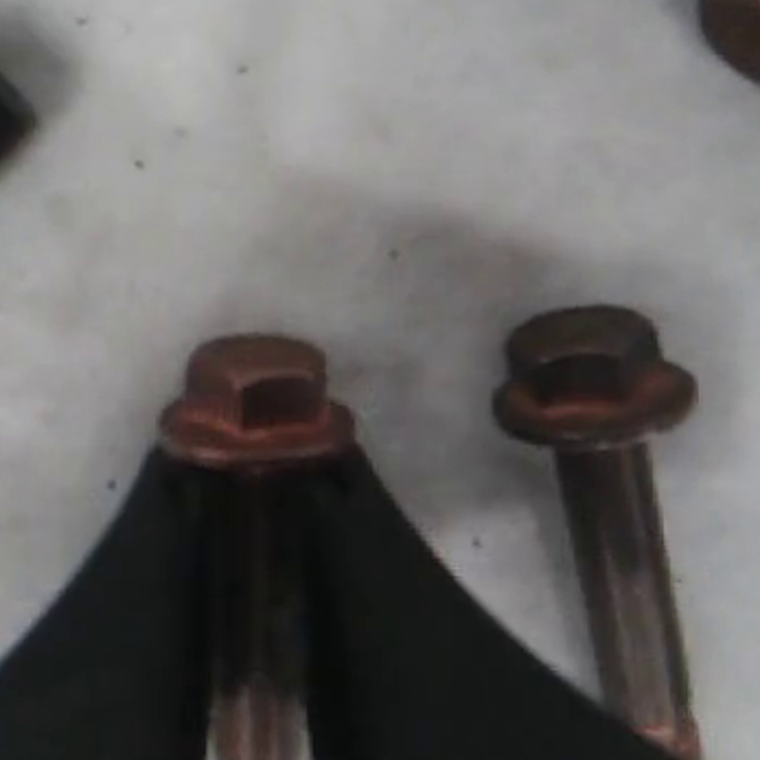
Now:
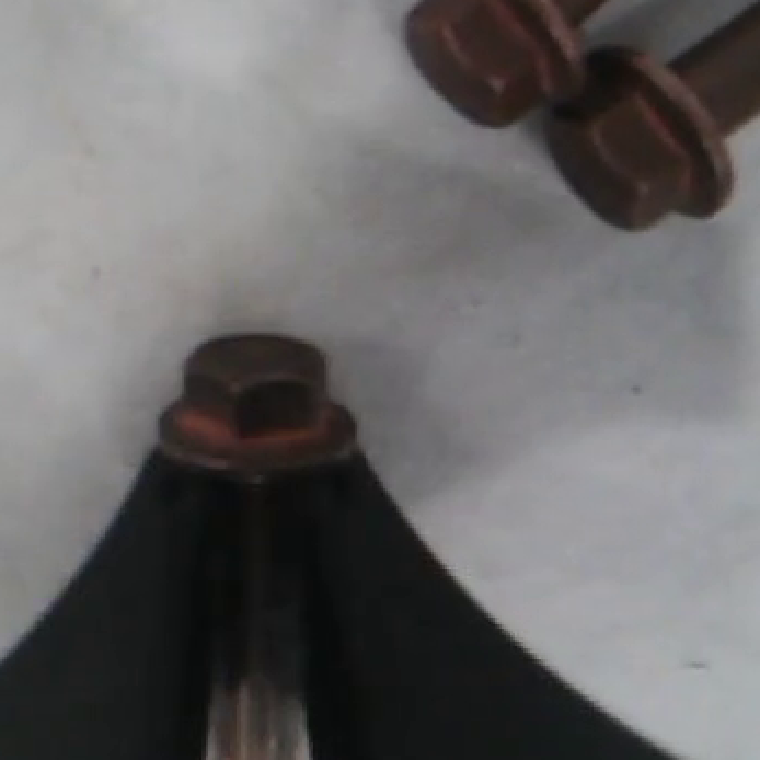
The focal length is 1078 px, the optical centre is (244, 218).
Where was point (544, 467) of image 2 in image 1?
out of view
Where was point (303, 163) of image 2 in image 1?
[591, 138]
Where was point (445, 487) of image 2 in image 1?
[738, 456]
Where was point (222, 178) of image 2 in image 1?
[513, 156]
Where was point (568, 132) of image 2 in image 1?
out of view
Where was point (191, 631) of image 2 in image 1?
on the gripper
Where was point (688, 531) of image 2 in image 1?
out of view
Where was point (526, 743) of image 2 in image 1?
on the gripper
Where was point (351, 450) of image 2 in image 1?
on the gripper
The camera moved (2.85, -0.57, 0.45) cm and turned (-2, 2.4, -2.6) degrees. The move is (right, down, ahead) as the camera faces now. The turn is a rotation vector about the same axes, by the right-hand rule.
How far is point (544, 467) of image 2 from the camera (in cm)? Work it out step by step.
In image 1: out of view, so can't triangulate
Estimated depth ≈ 13.1 cm
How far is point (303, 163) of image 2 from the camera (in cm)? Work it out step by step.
In image 1: (591, 138)
Lens distortion: small
Corrected for the turn = (591, 138) rotated by (2, -2.4, 2.6) degrees = (547, 116)
Disparity in x = 547 - 303 = 244 px
Pixels from centre = 547 - 244 = 303 px
Depth = (focal length × move right - pixels from centre × move ahead) / disparity = (1078 × 2.85 - 303 × 0.45) / 244 = (3072.3 - 136.35) / 244 = 2935.95 / 244 = 12.0 cm
